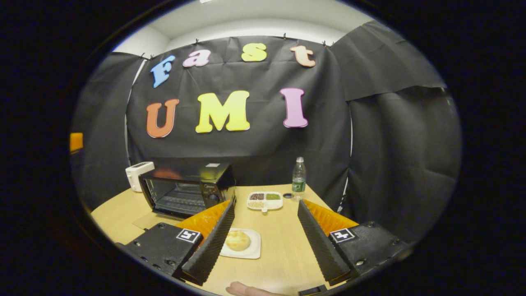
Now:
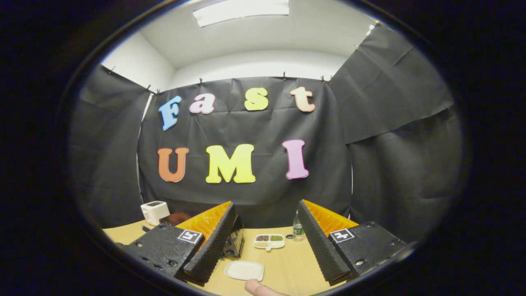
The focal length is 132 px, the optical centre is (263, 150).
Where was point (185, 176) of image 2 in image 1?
[173, 129]
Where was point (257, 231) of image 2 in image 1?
[250, 188]
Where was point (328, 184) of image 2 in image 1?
[327, 139]
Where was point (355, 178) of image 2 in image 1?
[355, 137]
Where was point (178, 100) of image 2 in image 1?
[171, 59]
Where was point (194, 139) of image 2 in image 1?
[186, 90]
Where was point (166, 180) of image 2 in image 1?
[153, 137]
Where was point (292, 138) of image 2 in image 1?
[291, 87]
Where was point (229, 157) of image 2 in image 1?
[222, 103]
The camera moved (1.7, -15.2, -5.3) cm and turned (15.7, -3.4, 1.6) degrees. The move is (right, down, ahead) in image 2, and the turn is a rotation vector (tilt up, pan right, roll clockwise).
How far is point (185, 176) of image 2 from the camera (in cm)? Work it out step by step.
Same point in image 1: (173, 129)
Lens distortion: too large to triangulate
Estimated depth ≈ 84.2 cm
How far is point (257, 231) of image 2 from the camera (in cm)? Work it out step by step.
Same point in image 1: (250, 188)
Lens distortion: too large to triangulate
Estimated depth ≈ 68.6 cm
